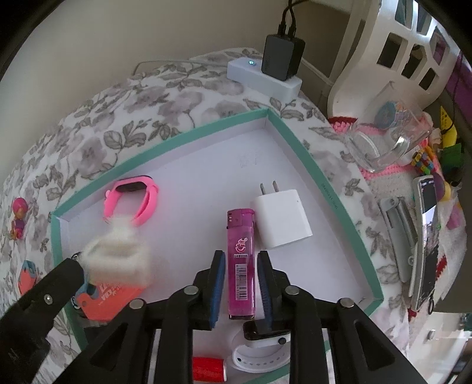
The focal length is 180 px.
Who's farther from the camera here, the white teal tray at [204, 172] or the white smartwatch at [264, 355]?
The white teal tray lies farther out.

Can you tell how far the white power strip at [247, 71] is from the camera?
That's 21.6 centimetres.

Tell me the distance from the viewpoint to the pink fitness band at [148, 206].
Close to 15.2 centimetres.

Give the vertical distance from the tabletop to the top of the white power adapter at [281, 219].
Its top is 3.0 centimetres up.

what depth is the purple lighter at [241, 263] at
I'd say 12.5 centimetres.

